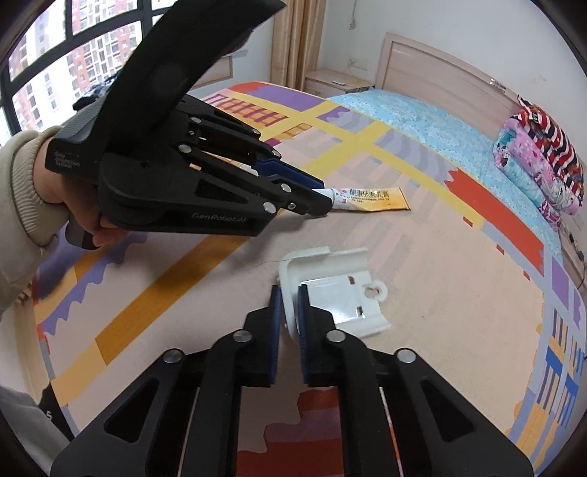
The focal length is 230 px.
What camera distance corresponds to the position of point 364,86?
1.37 m

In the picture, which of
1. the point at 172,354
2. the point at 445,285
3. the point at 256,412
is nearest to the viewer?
the point at 172,354

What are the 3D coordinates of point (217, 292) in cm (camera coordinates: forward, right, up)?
(13.9, -4.9, -3.4)

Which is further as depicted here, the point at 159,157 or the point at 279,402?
the point at 279,402

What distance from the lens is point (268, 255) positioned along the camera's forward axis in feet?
0.51

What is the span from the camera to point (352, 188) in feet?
0.64

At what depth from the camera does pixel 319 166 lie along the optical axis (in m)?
0.21

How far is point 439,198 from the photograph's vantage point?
193 mm

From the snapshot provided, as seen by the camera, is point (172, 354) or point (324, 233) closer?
point (172, 354)

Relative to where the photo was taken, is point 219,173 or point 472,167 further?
point 472,167

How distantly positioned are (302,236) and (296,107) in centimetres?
23.0

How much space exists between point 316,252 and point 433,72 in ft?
5.90

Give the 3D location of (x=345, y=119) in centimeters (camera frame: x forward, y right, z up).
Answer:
(27.4, 7.2, 16.7)

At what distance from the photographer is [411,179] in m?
0.21

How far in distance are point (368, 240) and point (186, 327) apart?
5.58 inches

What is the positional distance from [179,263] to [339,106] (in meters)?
0.30

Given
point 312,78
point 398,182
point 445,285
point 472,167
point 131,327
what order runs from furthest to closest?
point 312,78, point 472,167, point 398,182, point 445,285, point 131,327

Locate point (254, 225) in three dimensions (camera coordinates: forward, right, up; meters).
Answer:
(0.112, -0.019, 0.007)

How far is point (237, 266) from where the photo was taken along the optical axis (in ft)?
0.49

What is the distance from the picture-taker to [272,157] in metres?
0.15

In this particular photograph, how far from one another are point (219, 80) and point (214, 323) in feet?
5.25

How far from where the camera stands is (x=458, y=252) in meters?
0.16

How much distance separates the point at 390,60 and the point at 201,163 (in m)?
1.91
